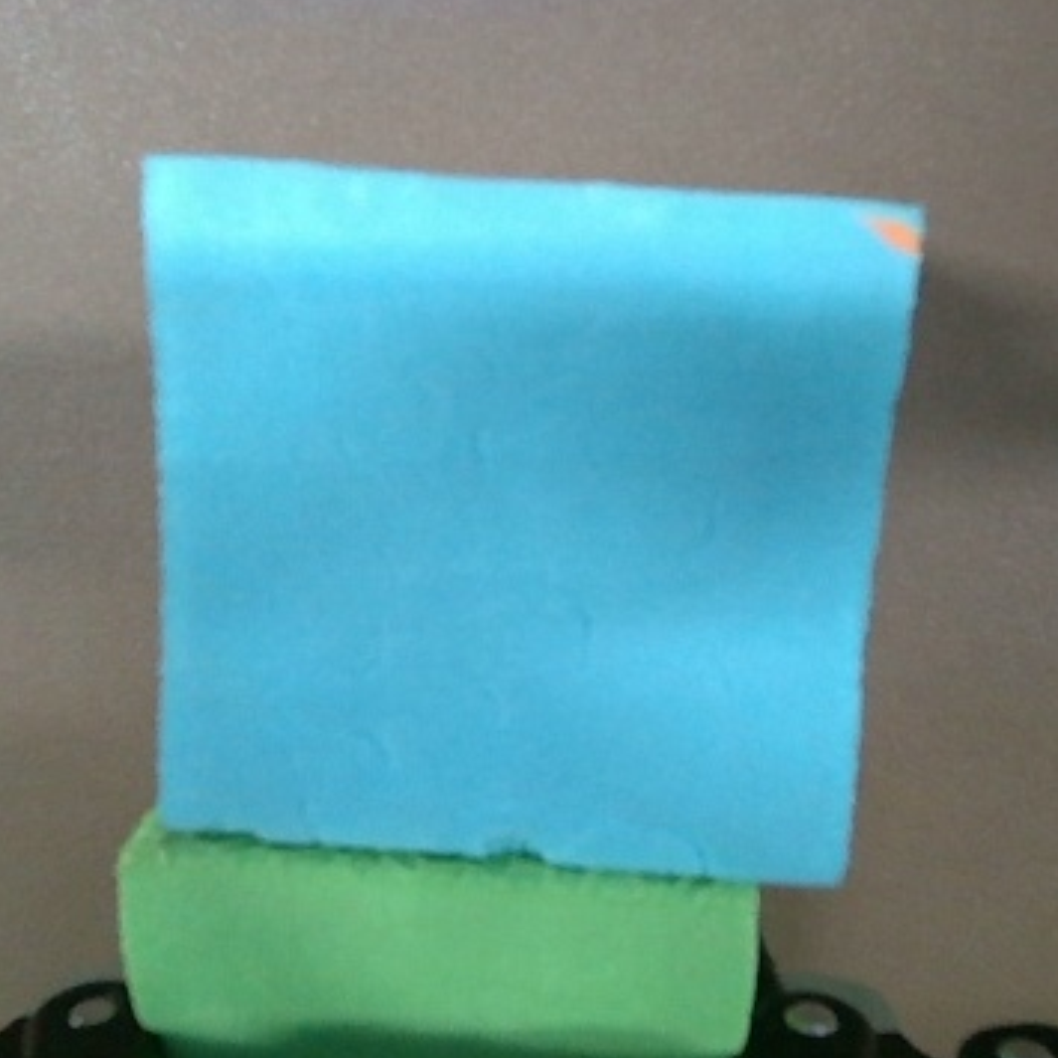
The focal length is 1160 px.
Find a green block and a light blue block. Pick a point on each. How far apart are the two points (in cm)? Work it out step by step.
Green block: at (260, 943), depth ≈ 9.9 cm
Light blue block: at (526, 451), depth ≈ 8.5 cm
Difference across the image ≈ 4.8 cm
Depth difference = 9.9 − 8.5 = 1.4 cm
Straight-line distance = √(difference across the image² + depth difference²) = √(4.8² + 1.4²) = 5.0 cm
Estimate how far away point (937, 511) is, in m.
0.149
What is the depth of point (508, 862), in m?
0.097
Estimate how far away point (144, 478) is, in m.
0.154
